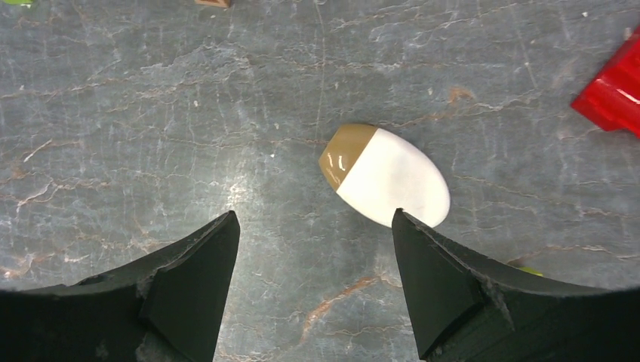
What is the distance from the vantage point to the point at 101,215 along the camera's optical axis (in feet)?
0.93

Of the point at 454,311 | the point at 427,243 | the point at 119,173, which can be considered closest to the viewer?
the point at 454,311

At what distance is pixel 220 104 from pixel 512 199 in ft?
0.79

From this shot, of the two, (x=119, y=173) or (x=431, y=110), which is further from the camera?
(x=119, y=173)

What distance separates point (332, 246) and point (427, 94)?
139mm

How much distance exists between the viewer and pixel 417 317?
0.11 meters

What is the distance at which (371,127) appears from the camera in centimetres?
23.9

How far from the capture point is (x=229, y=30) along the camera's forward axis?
10.65 inches

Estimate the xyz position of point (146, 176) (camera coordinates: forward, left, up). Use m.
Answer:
(0.279, 0.148, 0.005)

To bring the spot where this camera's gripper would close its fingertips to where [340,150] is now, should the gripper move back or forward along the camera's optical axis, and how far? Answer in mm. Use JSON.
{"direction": "forward", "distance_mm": 86}

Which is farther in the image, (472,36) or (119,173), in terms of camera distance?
(119,173)

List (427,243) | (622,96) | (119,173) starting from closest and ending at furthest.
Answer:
(427,243) < (622,96) < (119,173)

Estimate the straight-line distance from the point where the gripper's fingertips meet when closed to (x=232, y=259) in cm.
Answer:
4.0

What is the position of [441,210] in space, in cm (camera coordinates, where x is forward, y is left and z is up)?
(23.3, -8.8, -2.0)

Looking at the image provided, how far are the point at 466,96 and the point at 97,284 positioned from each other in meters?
0.26

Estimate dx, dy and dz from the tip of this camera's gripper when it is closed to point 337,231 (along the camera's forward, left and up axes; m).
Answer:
(0.109, -0.017, -0.022)

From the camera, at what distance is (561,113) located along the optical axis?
23.9 cm

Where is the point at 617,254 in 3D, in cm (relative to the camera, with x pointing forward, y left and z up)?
(23.4, -21.7, -5.3)

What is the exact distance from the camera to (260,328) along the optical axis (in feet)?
0.87

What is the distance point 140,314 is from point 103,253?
26.6 cm

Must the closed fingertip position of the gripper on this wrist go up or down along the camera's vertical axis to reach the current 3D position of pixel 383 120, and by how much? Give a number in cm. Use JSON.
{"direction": "up", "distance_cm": 6.5}

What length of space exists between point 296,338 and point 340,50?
23.4cm

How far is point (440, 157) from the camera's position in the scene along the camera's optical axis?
0.25 metres

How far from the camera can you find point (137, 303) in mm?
67

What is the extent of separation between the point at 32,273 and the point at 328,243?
0.27 m

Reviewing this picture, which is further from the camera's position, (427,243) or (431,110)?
(431,110)

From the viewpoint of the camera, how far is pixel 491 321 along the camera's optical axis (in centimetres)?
6.5
